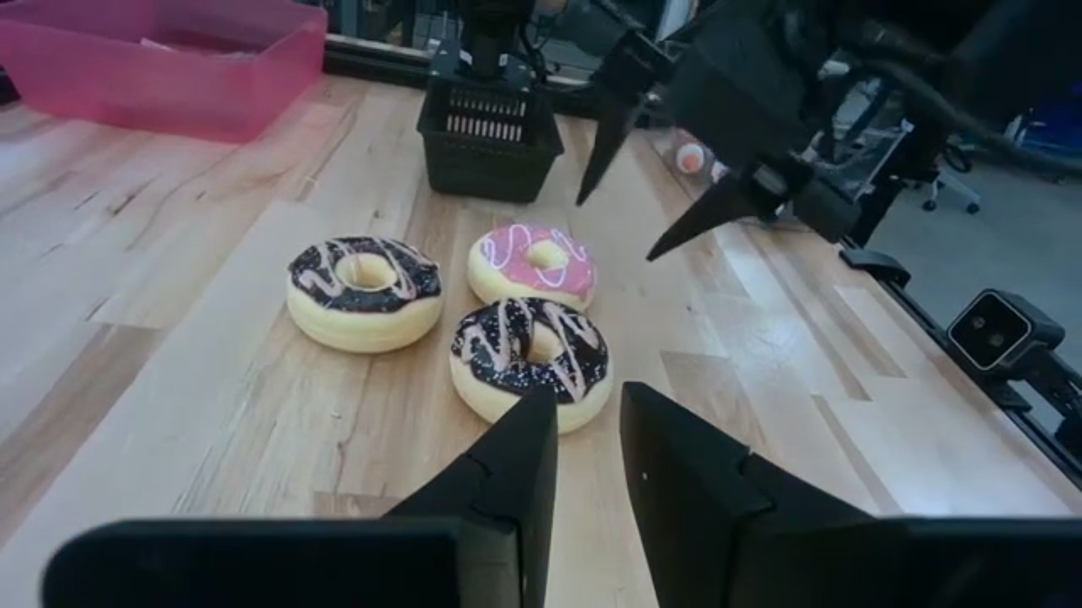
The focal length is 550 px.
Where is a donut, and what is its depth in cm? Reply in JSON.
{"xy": [366, 289], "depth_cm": 28.1}
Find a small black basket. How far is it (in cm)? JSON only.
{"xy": [491, 115], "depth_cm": 54.7}
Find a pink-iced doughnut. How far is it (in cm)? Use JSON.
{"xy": [528, 262], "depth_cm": 35.3}
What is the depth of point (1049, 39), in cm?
18.7
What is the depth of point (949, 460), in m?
0.31
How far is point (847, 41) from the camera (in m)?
0.22
